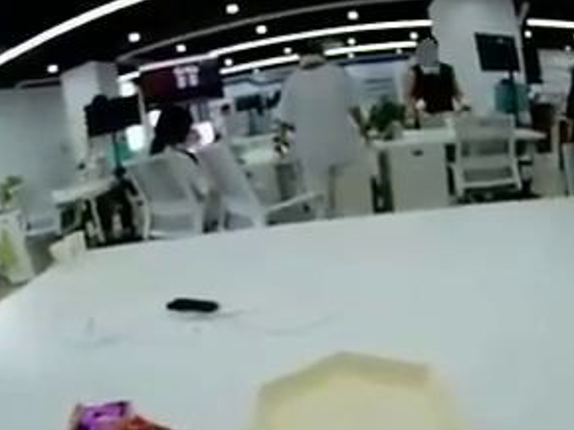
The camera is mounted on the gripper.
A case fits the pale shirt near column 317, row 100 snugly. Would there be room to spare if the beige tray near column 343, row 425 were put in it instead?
Yes
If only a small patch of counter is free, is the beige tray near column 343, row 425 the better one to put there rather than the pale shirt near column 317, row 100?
Yes
